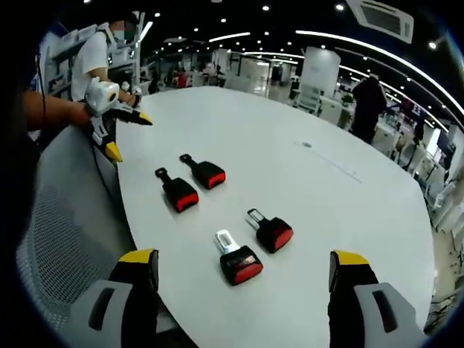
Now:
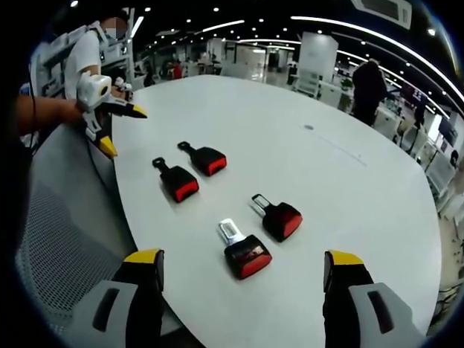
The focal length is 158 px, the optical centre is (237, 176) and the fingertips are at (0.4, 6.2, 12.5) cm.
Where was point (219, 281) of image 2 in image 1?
[214, 286]
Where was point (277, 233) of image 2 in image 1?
[269, 245]
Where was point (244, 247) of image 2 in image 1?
[238, 256]
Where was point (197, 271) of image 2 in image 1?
[194, 276]
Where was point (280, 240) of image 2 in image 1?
[272, 252]
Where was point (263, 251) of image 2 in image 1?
[255, 261]
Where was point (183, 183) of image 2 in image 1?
[184, 194]
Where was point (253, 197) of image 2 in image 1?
[248, 211]
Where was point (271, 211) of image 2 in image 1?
[265, 225]
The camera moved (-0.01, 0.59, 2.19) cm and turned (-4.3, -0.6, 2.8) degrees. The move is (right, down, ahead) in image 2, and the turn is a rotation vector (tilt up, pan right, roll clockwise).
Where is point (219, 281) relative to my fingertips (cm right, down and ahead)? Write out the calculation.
Match in image 1: (214, 286)
Lens distortion: too large to triangulate
Estimated depth ≈ 17.8 cm
Right of the camera ≈ -2.4 cm
Down from the camera ≈ 14.1 cm
From the fingertips = (right, down, depth) - fingertips = (-2.4, 14.1, 17.8) - (0.4, 6.2, 12.5) = (-2.8, 7.9, 5.3) cm
Between the fingers? no
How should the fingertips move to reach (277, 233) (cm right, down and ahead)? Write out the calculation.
Match in image 1: (269, 245)
Lens distortion: small
Without the rotation = (269, 245) rotated by (4.3, 0.6, -2.8) degrees = (273, 230)
Disparity in x = 273 - 277 = -4 px, too small to triangulate
Estimated depth ≈ 22.1 cm
Right of the camera ≈ 6.0 cm
Down from the camera ≈ 8.5 cm
From the fingertips = (right, down, depth) - fingertips = (6.0, 8.5, 22.1) - (0.4, 6.2, 12.5) = (5.6, 2.3, 9.6) cm
Between the fingers? no
